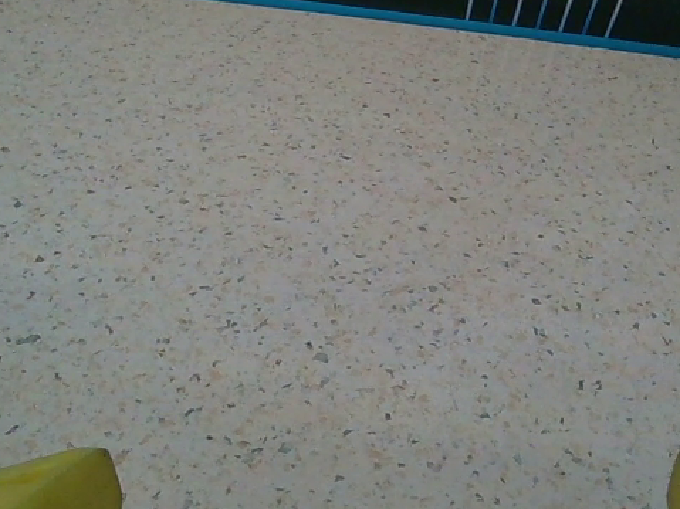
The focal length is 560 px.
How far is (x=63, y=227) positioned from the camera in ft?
0.779

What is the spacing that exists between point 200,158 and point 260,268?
78 millimetres

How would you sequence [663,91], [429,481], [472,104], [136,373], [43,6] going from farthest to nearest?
[43,6] → [663,91] → [472,104] → [136,373] → [429,481]

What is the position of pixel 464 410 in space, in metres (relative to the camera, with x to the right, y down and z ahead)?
(0.043, 0.053, 0.186)

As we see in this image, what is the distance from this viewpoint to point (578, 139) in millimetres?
304

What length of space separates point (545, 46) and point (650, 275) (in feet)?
0.707

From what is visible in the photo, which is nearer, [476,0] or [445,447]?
[445,447]

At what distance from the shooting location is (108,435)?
176mm

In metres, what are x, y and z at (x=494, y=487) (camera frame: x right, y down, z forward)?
(0.048, 0.073, 0.167)

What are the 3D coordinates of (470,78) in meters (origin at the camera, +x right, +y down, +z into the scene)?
(0.081, -0.109, 0.343)

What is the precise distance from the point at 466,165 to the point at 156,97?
16.9 centimetres

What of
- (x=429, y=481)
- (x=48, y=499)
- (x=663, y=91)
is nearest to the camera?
(x=48, y=499)

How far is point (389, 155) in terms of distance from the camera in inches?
11.16

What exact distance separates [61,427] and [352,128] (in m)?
0.195

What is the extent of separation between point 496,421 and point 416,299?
5.7cm

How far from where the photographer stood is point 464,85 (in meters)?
0.336

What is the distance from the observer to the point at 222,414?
182 mm

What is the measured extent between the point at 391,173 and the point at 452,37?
0.535 ft

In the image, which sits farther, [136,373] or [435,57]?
[435,57]

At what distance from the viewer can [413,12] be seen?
43.0 centimetres

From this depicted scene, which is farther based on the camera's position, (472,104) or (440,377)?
(472,104)

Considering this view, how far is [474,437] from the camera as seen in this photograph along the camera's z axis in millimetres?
179

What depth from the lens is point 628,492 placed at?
167 millimetres
